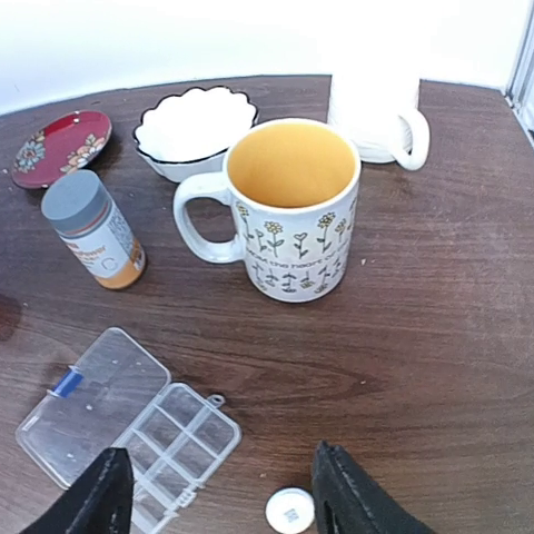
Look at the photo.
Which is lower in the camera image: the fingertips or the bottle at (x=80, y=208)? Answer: In the camera image, the fingertips appear lower than the bottle at (x=80, y=208).
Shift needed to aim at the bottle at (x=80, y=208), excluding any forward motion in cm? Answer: 10.0cm left and 2.0cm up, roughly.
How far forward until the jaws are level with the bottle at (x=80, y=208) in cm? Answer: Estimated 19.0cm.
